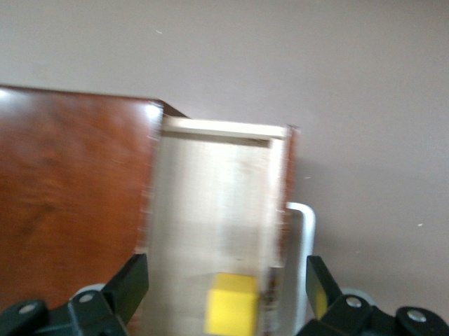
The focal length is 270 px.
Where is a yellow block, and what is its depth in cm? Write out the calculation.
Location: (233, 297)
Opposite edges: (207, 303), (257, 306)
Span in pixels = √((257 − 207)² + (306 − 303)²) = 50 px
True span ≈ 5.2 cm
Depth = focal length × true span / span in pixels = 270 × 5.2 / 50 = 28.1 cm
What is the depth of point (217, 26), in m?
0.45
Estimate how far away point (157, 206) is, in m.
0.30
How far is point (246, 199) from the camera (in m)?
0.34
